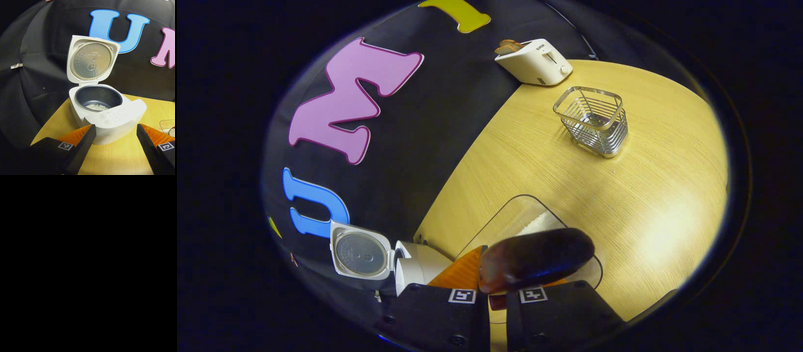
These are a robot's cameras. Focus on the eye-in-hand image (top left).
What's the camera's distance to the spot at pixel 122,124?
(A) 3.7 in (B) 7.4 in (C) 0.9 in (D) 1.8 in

(B)

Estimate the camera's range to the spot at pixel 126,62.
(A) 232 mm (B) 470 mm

(B)

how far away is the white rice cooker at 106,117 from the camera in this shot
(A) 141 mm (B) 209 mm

(B)

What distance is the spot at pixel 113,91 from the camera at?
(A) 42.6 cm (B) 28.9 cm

(A)

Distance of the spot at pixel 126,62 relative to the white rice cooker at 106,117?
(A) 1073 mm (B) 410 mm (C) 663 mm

(B)

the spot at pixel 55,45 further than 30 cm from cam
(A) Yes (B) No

(A)

